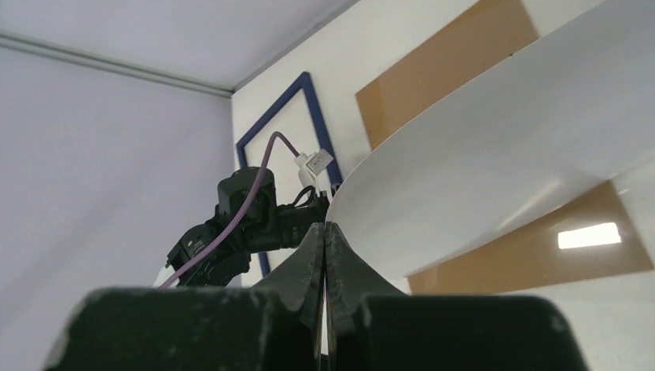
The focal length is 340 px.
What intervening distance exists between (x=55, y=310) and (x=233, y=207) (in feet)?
1.96

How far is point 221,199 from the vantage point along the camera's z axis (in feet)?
1.37

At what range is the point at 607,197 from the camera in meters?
0.38

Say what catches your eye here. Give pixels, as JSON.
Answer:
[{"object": "sheet", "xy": [498, 154]}]

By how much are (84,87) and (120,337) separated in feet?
3.30

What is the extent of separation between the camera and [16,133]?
0.72 m

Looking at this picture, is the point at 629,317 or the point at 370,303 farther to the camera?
the point at 629,317

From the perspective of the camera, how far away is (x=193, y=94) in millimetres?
981

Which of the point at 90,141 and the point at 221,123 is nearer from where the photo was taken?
the point at 90,141

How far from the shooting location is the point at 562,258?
1.335ft

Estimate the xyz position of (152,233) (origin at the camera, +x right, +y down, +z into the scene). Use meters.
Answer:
(-0.442, 0.121, 0.854)

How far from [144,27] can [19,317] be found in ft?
2.15

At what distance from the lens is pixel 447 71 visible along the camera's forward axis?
531mm

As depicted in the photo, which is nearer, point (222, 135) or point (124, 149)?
point (124, 149)

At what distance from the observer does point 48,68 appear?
2.560 ft

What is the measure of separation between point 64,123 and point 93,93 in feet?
0.33

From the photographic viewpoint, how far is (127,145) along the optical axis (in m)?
0.85

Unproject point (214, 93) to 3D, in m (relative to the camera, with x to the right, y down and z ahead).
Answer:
(-0.341, -0.278, 1.015)
